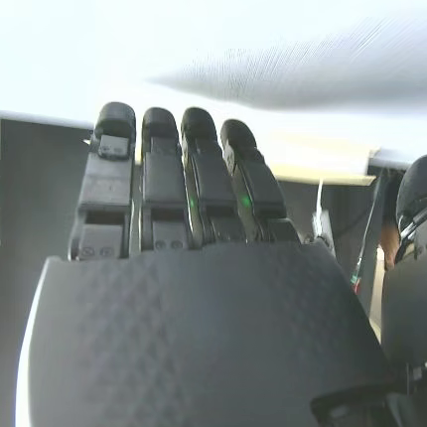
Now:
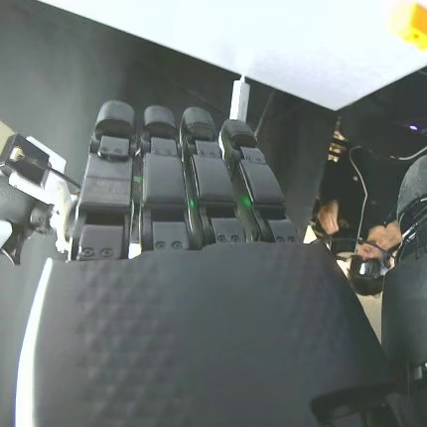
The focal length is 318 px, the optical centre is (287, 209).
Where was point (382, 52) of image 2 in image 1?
out of view
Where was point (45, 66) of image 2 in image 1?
[75, 174]
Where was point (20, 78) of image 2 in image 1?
[51, 199]
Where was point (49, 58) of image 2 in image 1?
[77, 164]
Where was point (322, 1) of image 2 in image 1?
out of view
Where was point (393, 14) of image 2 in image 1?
out of view
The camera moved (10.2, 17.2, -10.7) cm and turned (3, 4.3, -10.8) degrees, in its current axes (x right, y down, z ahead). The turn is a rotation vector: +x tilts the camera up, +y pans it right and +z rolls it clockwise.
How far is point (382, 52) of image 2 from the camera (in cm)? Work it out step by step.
Same point in image 1: out of view, so can't triangulate
Depth: about 32.2 cm
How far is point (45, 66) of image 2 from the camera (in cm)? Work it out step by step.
Same point in image 1: (75, 174)
Lens distortion: too large to triangulate
Depth: about 55.2 cm
